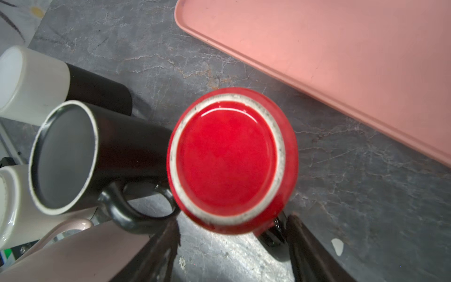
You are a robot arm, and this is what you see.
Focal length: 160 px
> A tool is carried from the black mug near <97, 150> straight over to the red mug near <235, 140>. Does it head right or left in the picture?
Right.
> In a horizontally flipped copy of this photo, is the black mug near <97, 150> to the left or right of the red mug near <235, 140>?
Right.
